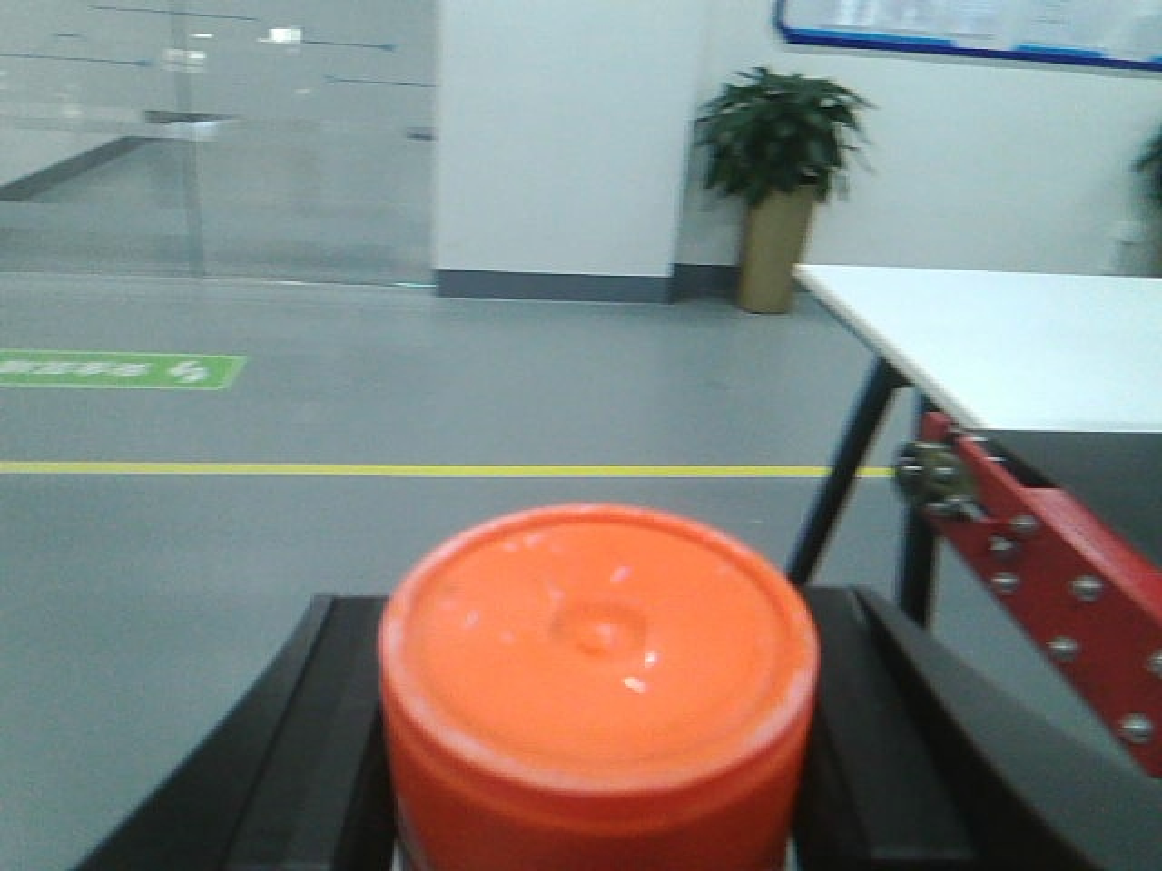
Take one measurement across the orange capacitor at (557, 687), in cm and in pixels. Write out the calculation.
Actual span ≈ 4.2 cm
Endpoints: (380, 687), (817, 687)
Span in pixels = 817 - 380 = 437 px
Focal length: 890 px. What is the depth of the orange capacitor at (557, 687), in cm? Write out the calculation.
Depth = focal length · actual span / span in pixels = 890 · 4.2 / 437 = 8.6 cm
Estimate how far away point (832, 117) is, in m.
3.57
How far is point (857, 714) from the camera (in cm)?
9.0
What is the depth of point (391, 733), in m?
0.09
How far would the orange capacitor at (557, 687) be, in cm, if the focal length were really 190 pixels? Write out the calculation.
Depth = focal length · actual span / span in pixels = 190 · 4.2 / 437 = 1.8 cm
